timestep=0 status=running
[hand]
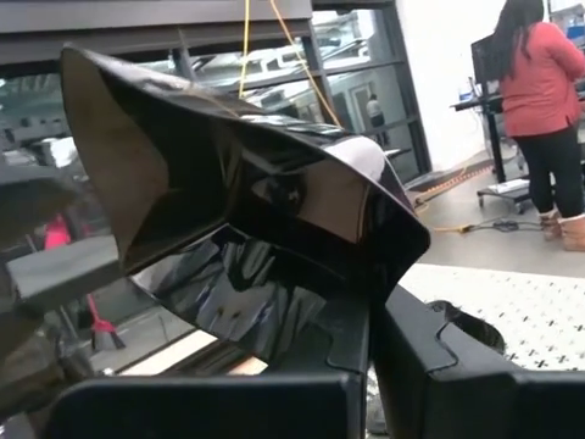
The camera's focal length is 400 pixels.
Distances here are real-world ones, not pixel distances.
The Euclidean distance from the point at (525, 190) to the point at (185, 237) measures 3.48 m.
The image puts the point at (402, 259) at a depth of 0.09 m.
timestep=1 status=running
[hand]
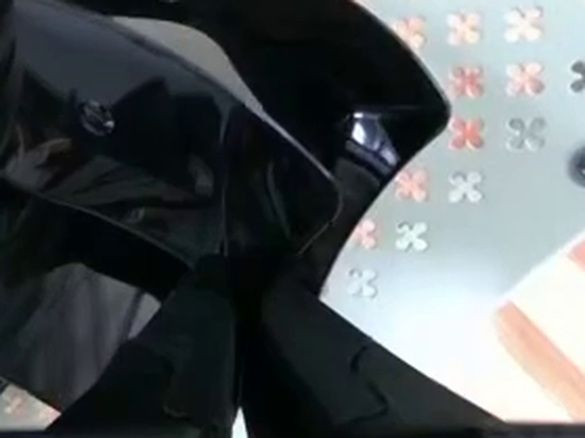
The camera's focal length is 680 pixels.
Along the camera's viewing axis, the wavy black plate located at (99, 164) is 0.11 m out.
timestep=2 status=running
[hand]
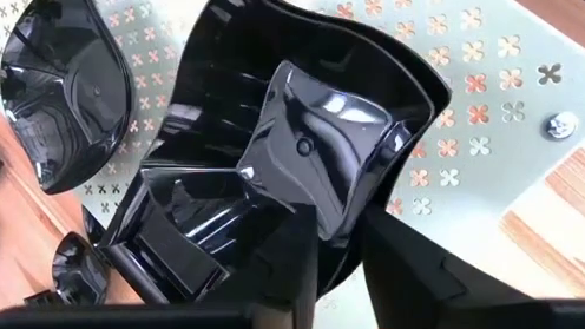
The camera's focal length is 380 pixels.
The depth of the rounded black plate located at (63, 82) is 0.19 m.
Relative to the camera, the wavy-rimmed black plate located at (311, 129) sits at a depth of 0.11 m.
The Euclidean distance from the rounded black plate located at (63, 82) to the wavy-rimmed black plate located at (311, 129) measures 0.14 m.
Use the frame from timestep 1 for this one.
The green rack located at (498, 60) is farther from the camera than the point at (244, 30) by 0.03 m.
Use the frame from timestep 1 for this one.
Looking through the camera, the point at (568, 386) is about 0.29 m away.
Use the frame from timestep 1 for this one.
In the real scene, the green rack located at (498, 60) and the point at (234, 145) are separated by 0.07 m, point to point.
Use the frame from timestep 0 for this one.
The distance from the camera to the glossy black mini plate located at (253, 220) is 0.11 m.
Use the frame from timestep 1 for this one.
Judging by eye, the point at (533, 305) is 0.29 m from the camera.
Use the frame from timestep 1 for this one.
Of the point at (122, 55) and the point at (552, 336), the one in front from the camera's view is the point at (122, 55).
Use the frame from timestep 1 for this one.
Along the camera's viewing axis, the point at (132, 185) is 0.11 m out.
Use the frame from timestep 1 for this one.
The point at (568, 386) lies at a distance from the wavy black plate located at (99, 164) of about 0.24 m.
